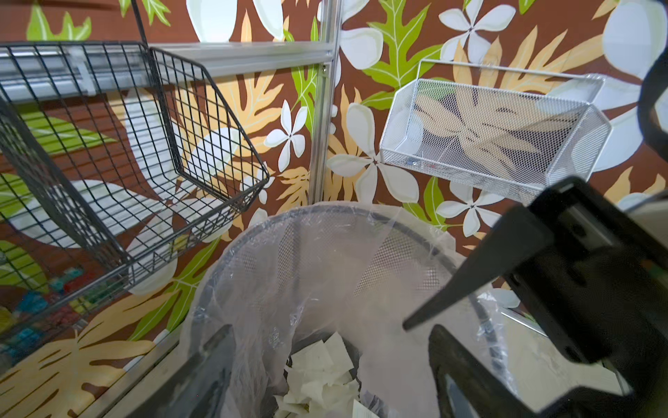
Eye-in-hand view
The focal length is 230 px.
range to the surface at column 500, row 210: 47.6 centimeters.
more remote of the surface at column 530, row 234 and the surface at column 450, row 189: The surface at column 450, row 189.
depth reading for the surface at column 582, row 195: 10.5 centimeters.
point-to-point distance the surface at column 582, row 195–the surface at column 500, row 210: 43.7 centimeters.
